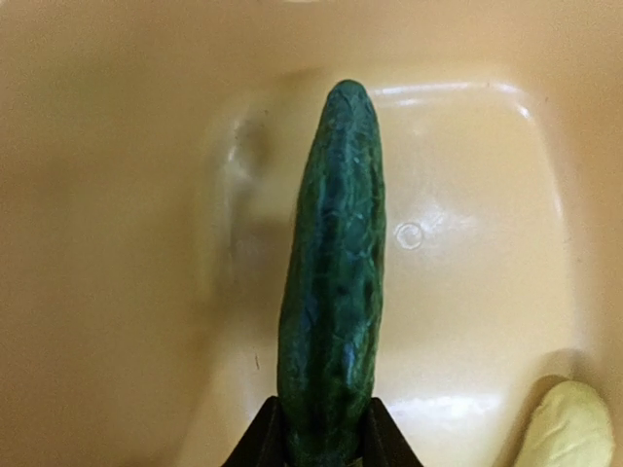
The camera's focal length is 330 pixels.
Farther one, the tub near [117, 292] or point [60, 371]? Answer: tub near [117, 292]
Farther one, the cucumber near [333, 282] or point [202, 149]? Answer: point [202, 149]
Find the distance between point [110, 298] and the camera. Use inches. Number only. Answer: 3.5
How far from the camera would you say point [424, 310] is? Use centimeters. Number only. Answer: 14.2
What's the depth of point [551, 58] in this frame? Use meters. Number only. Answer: 0.100
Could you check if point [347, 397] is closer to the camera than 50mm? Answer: no
